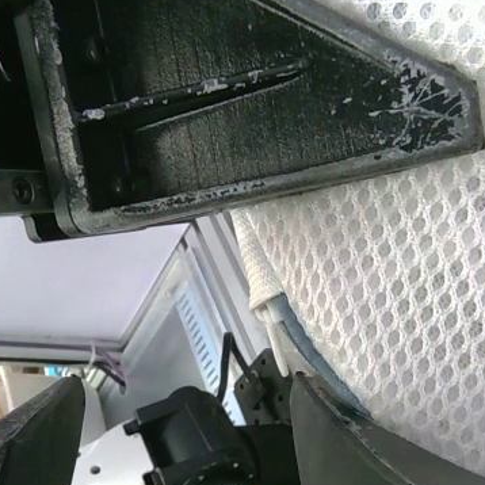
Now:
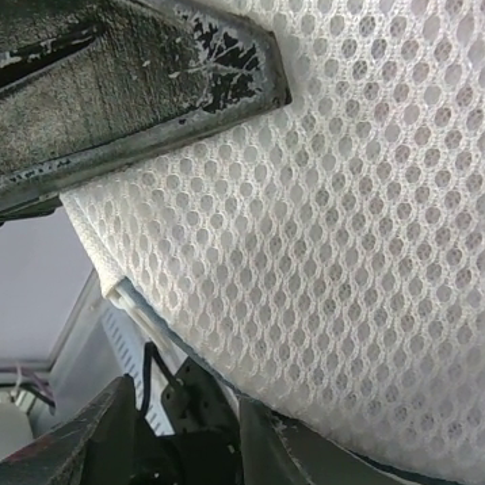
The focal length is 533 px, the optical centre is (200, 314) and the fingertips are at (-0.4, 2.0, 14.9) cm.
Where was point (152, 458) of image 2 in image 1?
[232, 448]
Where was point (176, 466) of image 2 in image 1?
[253, 458]
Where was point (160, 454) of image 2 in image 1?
[239, 444]
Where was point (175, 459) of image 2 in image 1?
[251, 451]
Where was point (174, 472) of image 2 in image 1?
[251, 463]
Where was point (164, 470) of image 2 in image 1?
[243, 461]
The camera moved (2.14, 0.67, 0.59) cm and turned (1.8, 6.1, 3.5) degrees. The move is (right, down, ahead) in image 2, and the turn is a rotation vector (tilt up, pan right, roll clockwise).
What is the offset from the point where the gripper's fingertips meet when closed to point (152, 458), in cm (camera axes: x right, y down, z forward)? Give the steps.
Match in image 1: (232, 448)
Lens distortion: small
With the camera's turn undone = (232, 448) rotated by (-1.8, -6.1, -3.5) degrees = (184, 465)
Disparity in x = 184 - 152 = 32 px
Pixels from centre = 184 - 200 = -16 px
Depth = (focal length · move right - pixels from centre · move ahead) / disparity = (533 · 2.14 - (-16) · 0.59) / 32 = (1140.62 - (-9.44)) / 32 = 1150.06 / 32 = 35.9 cm
Right of the camera = (x - centre x) · depth / focal length = (152 - 200) · 35.9 / 533 = -3.2 cm
Down from the camera = (y - centre y) · depth / focal length = (458 - 314) · 35.9 / 533 = 9.7 cm
Offset = (right, down, depth) - fingertips = (-3.2, 9.7, 35.9) - (-0.4, 2.0, 14.9) = (-2.8, 7.7, 21.0) cm
Between the fingers? no
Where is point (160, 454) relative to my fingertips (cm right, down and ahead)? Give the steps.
Match in image 1: (239, 444)
Lens distortion: small
With the camera's turn undone = (239, 444) rotated by (-1.8, -6.1, -3.5) degrees = (191, 461)
Disparity in x = 191 - 160 = 31 px
Pixels from centre = 191 - 200 = -9 px
Depth = (focal length · move right - pixels from centre · move ahead) / disparity = (533 · 2.14 - (-9) · 0.59) / 31 = (1140.62 - (-5.31)) / 31 = 1145.93 / 31 = 37.0 cm
Right of the camera = (x - centre x) · depth / focal length = (160 - 200) · 37.0 / 533 = -2.8 cm
Down from the camera = (y - centre y) · depth / focal length = (454 - 314) · 37.0 / 533 = 9.7 cm
Offset = (right, down, depth) - fingertips = (-2.8, 9.7, 37.0) - (-0.4, 2.0, 14.9) = (-2.4, 7.7, 22.1) cm
Between the fingers? no
